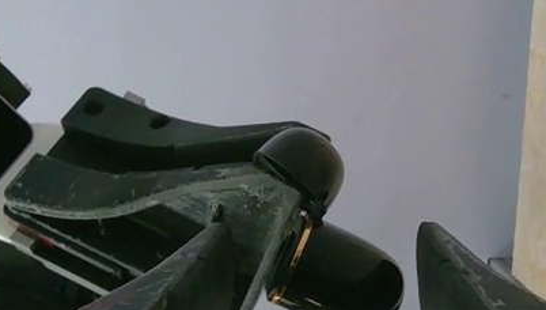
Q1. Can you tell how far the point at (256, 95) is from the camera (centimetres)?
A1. The camera is 68.5 centimetres from the point at (256, 95).

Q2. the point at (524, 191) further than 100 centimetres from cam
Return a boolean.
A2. false

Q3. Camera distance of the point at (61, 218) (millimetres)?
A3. 223 millimetres, roughly.

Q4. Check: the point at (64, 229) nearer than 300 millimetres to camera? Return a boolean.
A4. true

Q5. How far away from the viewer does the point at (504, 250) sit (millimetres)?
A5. I'd estimate 728 millimetres.

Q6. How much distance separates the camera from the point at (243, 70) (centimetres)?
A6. Around 67.9 centimetres.

